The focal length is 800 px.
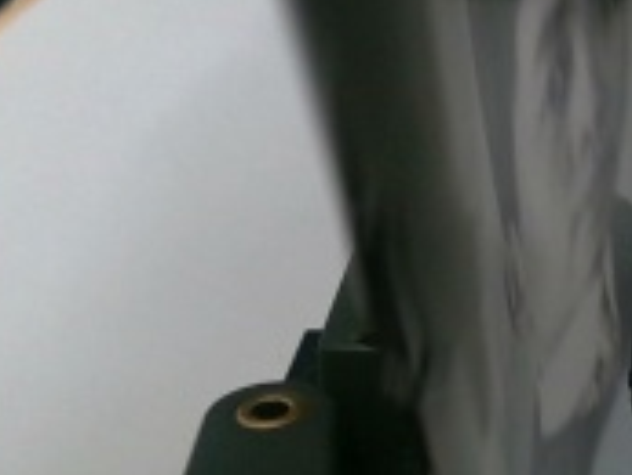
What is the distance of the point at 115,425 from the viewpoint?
0.29 metres

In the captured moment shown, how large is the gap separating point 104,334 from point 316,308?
3.16 inches

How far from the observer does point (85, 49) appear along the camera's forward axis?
457 millimetres

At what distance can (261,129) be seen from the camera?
0.39 m

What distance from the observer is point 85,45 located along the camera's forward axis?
46.1cm

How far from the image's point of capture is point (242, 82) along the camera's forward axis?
16.25 inches

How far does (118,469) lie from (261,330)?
0.07 meters

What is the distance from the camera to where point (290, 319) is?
305 millimetres

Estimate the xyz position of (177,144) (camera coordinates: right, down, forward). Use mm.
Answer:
(-61, -42, 390)

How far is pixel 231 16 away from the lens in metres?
0.46

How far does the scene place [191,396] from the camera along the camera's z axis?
29.0 centimetres

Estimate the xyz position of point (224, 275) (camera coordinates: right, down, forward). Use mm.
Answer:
(-34, 16, 326)

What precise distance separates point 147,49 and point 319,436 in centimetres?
40.1

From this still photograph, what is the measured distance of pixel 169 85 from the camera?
422 mm

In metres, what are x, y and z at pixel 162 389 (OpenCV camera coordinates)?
(-0.053, 0.054, 0.295)

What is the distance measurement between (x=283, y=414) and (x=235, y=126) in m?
0.32
